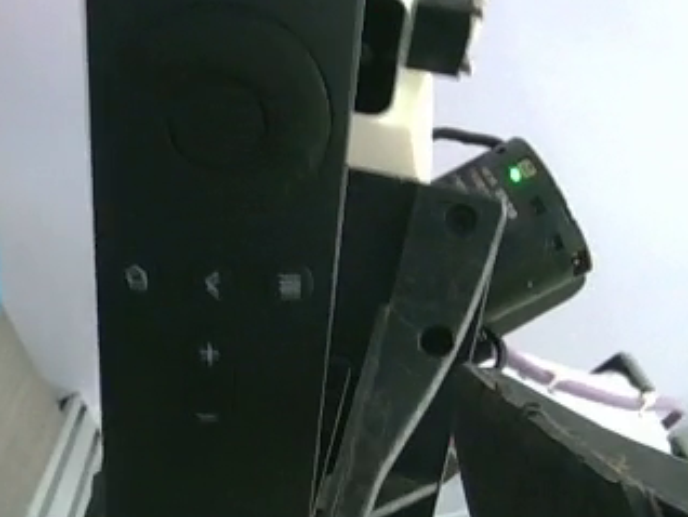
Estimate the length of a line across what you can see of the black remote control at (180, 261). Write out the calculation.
Real size ≈ 3.7 cm
Endpoints: (95, 260), (333, 265)
Size in pixels = √((333 - 95)² + (265 - 260)²) = 238 px
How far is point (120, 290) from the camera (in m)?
0.14
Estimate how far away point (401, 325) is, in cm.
19.8
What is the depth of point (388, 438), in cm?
17.9
